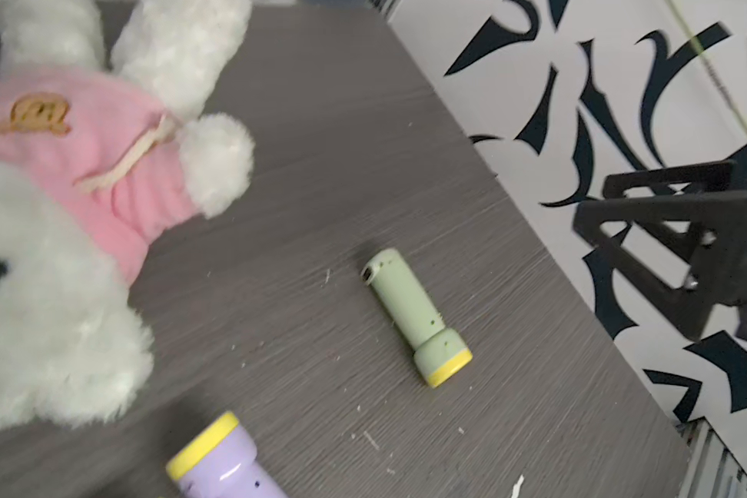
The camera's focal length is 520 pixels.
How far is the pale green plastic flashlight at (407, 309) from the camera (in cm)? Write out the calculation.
Actual size ≈ 12.1 cm
Endpoints: (370, 259), (453, 373)
Apparent size = √((453 − 370)² + (373 − 259)²) = 141 px
Depth = focal length × actual size ÷ apparent size = 520 × 12.1 ÷ 141 = 44.6 cm
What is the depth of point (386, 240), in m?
0.536
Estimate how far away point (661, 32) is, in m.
0.610
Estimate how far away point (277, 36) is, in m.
0.601
